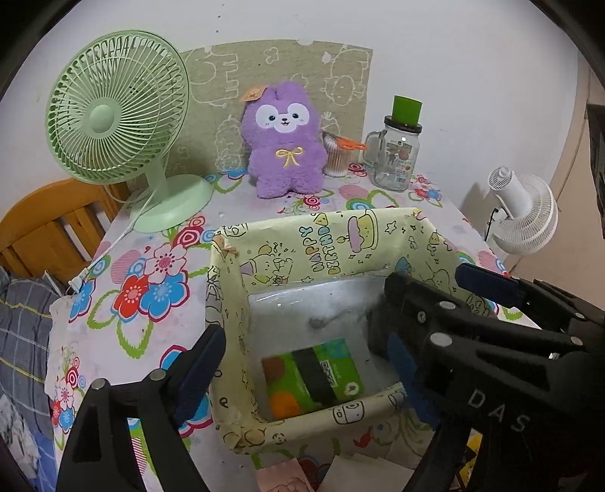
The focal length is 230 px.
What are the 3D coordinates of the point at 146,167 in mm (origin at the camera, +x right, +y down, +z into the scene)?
(-220, -134, 247)

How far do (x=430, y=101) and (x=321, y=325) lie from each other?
1.851 ft

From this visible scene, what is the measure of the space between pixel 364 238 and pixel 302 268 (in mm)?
66

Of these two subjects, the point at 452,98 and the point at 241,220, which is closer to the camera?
the point at 241,220

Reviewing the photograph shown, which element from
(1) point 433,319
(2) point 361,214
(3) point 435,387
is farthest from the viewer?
(2) point 361,214

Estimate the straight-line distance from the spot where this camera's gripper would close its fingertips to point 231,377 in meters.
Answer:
0.05

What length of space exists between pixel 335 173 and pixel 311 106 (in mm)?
146

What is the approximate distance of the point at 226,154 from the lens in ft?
1.44

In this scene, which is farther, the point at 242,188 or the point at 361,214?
the point at 242,188

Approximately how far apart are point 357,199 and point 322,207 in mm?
69

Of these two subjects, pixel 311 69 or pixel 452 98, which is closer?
pixel 311 69

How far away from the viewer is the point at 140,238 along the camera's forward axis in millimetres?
314

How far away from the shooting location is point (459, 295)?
161 mm

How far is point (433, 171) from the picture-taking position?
0.55m

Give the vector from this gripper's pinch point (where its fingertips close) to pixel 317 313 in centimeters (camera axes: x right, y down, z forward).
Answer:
(1.3, 1.4, 9.9)

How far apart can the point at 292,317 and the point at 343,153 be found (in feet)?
1.10

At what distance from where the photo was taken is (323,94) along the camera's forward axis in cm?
37.8

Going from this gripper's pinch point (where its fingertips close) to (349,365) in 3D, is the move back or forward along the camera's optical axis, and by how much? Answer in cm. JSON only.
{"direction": "forward", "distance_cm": 4.0}

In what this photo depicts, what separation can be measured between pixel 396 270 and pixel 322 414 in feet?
0.64

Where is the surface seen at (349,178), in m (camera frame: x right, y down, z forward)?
(0.089, -0.172, 0.440)

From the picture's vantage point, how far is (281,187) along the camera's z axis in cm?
37.0

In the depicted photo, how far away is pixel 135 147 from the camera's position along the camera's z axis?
0.20 m

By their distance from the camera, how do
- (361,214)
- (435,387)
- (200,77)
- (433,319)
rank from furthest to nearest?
(200,77) → (361,214) → (433,319) → (435,387)

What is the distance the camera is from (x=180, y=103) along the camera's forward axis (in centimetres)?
20.2

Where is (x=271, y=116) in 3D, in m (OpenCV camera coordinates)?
(-0.055, -0.244, 0.325)

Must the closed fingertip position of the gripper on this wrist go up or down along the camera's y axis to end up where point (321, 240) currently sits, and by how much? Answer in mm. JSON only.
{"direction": "up", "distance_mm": 56}

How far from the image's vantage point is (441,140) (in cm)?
48.2
